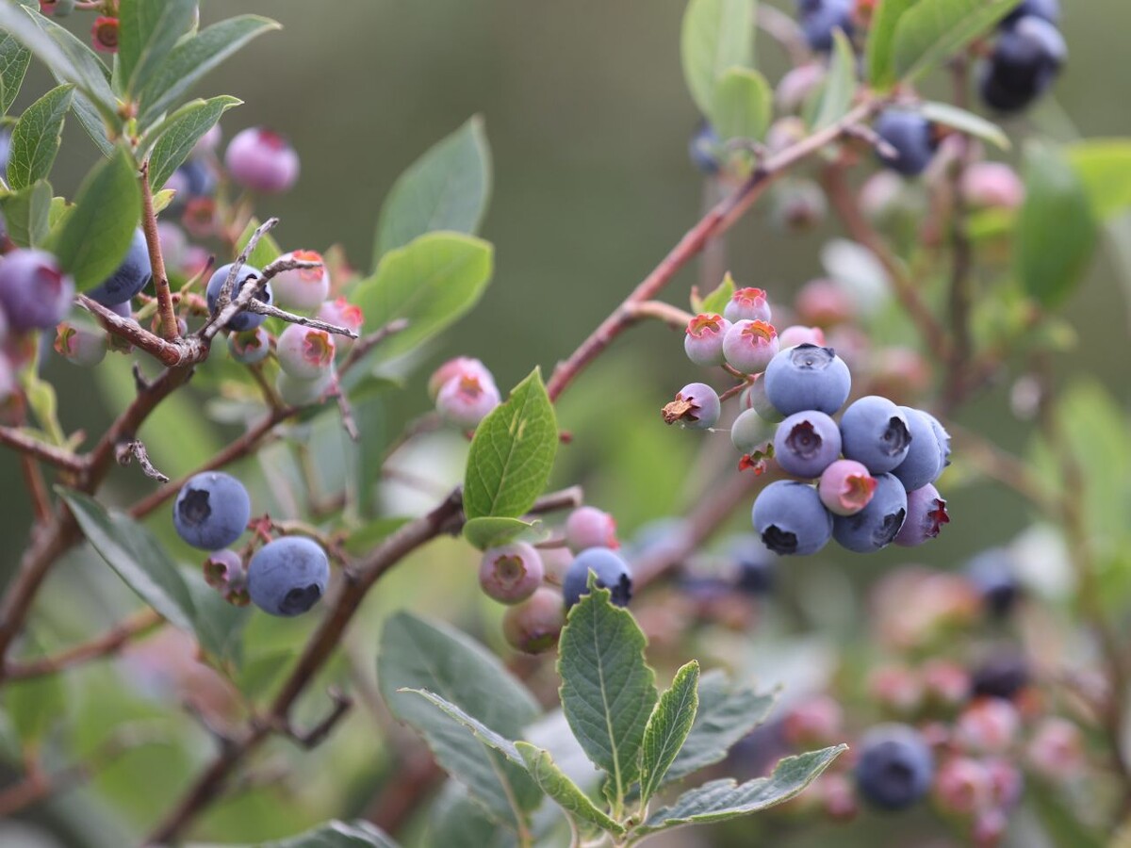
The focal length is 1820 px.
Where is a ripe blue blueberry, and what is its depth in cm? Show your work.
Location: (893, 765)
Endpoints: (893, 724), (893, 808)
Size in the image = 808 - 724 = 84 px
Real size ≈ 1.7 cm
Distance from the camera = focal length * real size / size in the image = 1820 * 1.7 / 84 = 36.8 cm
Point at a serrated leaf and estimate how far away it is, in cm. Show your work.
Location: (473, 696)
Endpoints: (398, 612), (525, 825)
Size in the image = sqrt((525 - 398)^2 + (825 - 612)^2) = 248 px
Real size ≈ 3.8 cm
Distance from the camera = focal length * real size / size in the image = 1820 * 3.8 / 248 = 27.9 cm
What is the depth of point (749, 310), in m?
0.244
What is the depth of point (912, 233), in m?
0.390
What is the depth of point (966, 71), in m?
0.349
